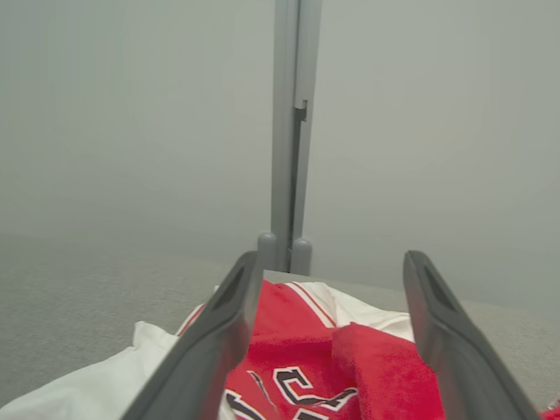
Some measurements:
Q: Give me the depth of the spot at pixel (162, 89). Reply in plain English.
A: Somewhere near 64.9 centimeters.
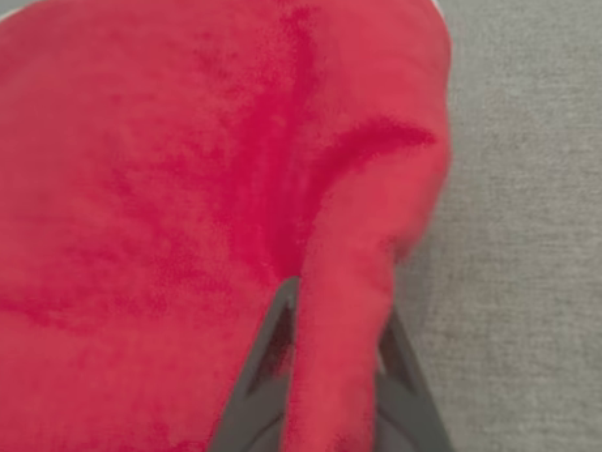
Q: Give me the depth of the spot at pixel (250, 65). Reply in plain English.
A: Somewhere near 12.0 centimeters.
